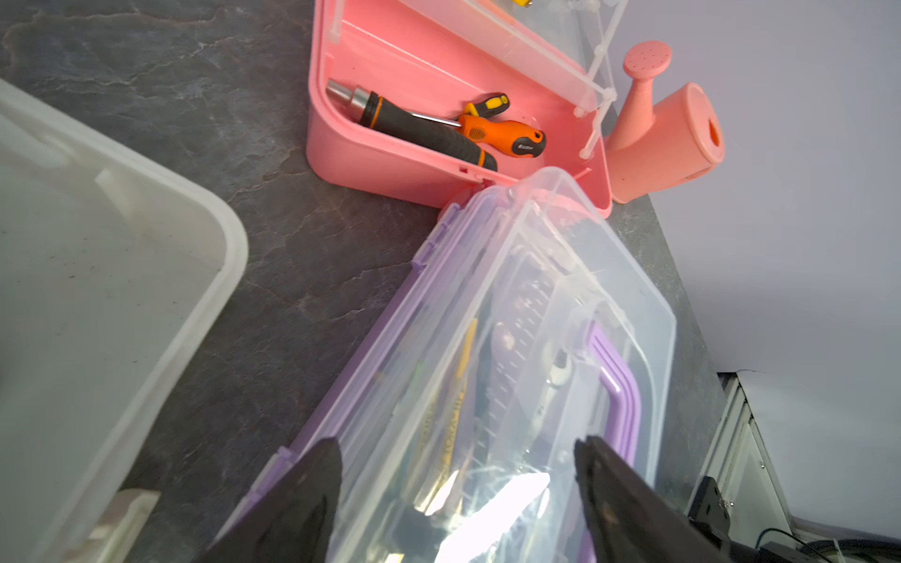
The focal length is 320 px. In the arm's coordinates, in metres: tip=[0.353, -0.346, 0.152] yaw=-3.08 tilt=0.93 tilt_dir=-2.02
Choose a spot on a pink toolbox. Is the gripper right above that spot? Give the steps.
Pink toolbox: at (433, 53)
Going straight down, the gripper lands at: (338, 418)
Gap right in the image ≈ 0.048 m
Gap up in the image ≈ 0.294 m
Image right, in the arm's axes = (cos(yaw), sin(yaw)) = (cos(-3.08), sin(-3.08)) = (-0.998, -0.062)
Image up, in the arm's axes = (-sin(yaw), cos(yaw)) = (0.062, -0.998)
Move = gap right · image right + gap up · image up = 0.048 · (-0.998, -0.062) + 0.294 · (0.062, -0.998) = (-0.030, -0.296) m
Target = tip + move = (0.353, -0.346) + (-0.030, -0.296) = (0.323, -0.642) m
Distance to move = √((-0.030)² + (-0.296)²) = 0.298 m
Lined up (within 0.02 m)? 0.298 ≥ 0.02, so no
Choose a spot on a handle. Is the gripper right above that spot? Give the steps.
Handle: at (383, 118)
Going straight down, the gripper lands at: (338, 418)
Gap right in the image ≈ 0.005 m
Gap up in the image ≈ 0.200 m
Image right, in the arm's axes = (cos(yaw), sin(yaw)) = (cos(-3.08), sin(-3.08)) = (-0.998, -0.062)
Image up, in the arm's axes = (-sin(yaw), cos(yaw)) = (0.062, -0.998)
Move = gap right · image right + gap up · image up = 0.005 · (-0.998, -0.062) + 0.200 · (0.062, -0.998) = (0.007, -0.200) m
Target = tip + move = (0.353, -0.346) + (0.007, -0.200) = (0.360, -0.546) m
Distance to move = √(0.007² + (-0.200)²) = 0.200 m
Lined up (within 0.02 m)? 0.200 ≥ 0.02, so no
